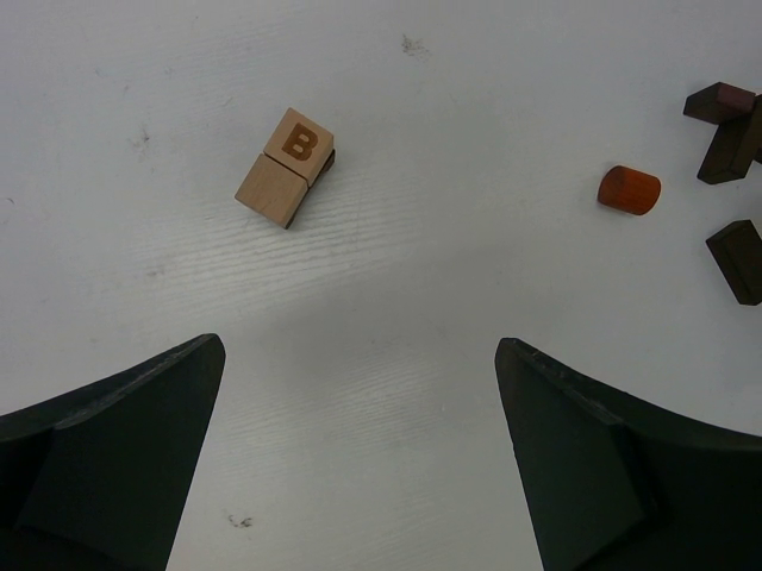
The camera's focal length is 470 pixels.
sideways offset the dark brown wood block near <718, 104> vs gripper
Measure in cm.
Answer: 24.3 cm to the right
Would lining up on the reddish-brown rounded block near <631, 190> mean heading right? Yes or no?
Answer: Yes
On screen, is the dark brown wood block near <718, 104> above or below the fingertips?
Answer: Above
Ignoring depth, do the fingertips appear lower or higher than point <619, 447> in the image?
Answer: Higher
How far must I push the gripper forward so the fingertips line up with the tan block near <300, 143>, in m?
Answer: 0.150 m
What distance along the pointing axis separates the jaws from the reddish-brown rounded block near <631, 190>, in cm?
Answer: 17.4 cm
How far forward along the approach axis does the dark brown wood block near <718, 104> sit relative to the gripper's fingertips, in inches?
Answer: 8.8 in
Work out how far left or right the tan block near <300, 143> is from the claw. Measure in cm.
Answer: 3.8 cm to the left
